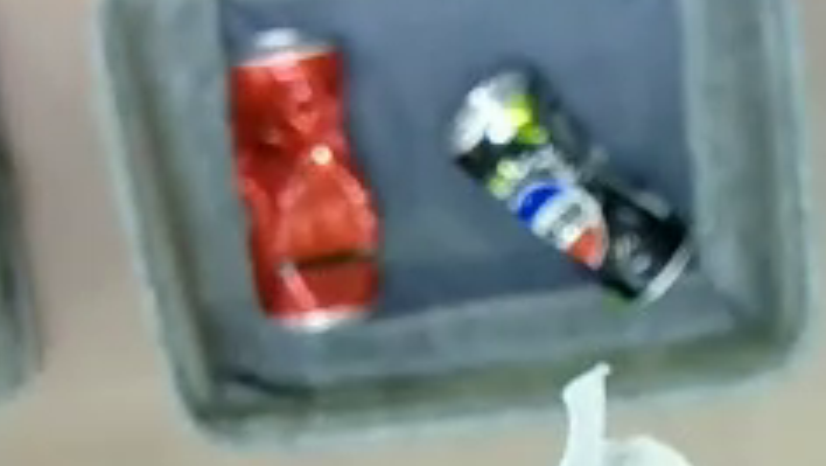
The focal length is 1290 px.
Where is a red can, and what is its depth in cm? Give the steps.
Location: (316, 229)
Endpoints: (282, 34), (328, 325)
Span in pixels = √((328 - 282)² + (325 - 34)²) = 295 px
Physical span ≈ 12.9 cm
Distance = focal length × physical span / span in pixels = 1290 × 12.9 / 295 = 56.4 cm
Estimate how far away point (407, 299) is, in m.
0.61
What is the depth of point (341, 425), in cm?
56.0
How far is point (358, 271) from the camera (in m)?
0.57
